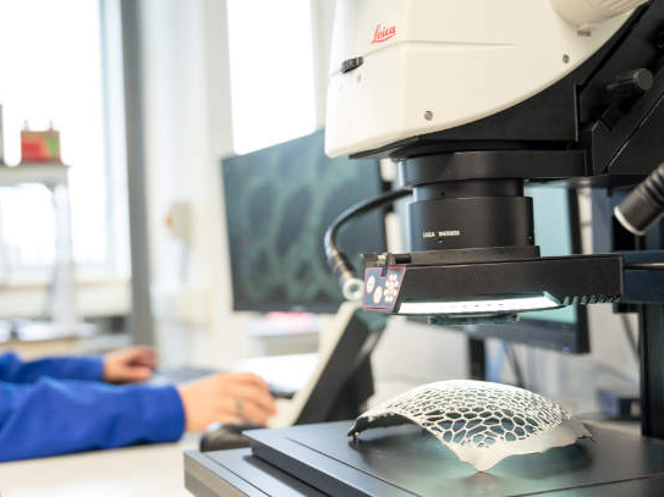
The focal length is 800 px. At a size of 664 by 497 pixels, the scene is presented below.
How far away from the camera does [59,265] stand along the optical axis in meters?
2.66

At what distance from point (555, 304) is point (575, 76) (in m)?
0.15

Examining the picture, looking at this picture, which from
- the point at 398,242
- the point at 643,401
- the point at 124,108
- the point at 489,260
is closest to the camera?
the point at 489,260

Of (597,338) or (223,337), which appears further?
(223,337)

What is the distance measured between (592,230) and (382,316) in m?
0.25

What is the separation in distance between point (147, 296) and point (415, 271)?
287cm

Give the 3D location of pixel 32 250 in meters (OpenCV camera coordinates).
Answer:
(-1.20, 0.01, 3.09)

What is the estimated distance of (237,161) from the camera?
1497 millimetres

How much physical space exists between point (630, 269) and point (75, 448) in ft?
2.07

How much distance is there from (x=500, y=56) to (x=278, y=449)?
1.01 ft

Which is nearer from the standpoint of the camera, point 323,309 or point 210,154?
point 323,309

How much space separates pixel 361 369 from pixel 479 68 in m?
0.55

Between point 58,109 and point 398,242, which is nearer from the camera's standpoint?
point 398,242

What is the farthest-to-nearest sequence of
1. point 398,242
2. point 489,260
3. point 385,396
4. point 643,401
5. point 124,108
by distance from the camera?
1. point 124,108
2. point 398,242
3. point 385,396
4. point 643,401
5. point 489,260

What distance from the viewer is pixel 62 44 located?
3.31 metres

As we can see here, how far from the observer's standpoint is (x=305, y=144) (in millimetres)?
1238

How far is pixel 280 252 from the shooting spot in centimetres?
137

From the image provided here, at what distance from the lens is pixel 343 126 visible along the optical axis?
0.56 meters

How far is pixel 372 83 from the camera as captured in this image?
20.8 inches

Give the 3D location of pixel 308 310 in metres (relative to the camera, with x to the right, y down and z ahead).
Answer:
(-0.04, 0.10, 1.29)

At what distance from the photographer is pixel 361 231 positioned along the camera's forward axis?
3.64 ft

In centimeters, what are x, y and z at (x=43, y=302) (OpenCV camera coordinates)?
(-116, 22, 311)

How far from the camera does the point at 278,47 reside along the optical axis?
2.78m
